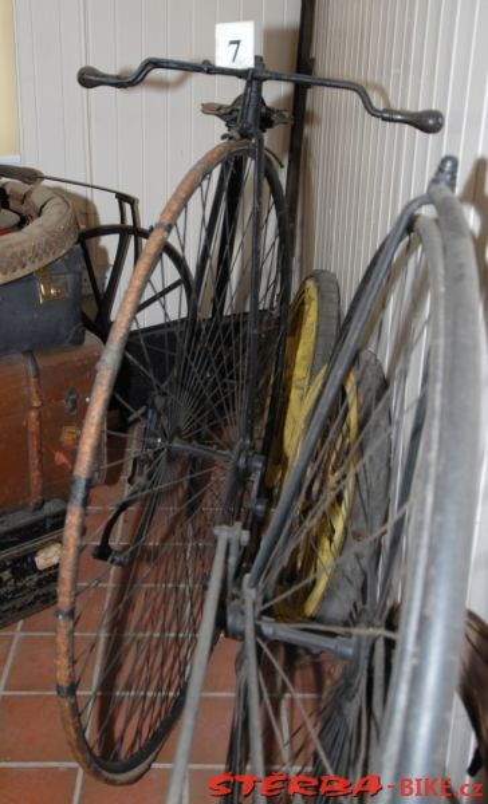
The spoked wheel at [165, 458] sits 258 centimeters from the camera.
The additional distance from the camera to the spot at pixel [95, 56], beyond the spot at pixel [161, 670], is 98 centimeters.
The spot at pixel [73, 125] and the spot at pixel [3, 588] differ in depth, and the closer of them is the spot at pixel [3, 588].
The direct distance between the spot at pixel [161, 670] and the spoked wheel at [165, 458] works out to 42 centimeters.
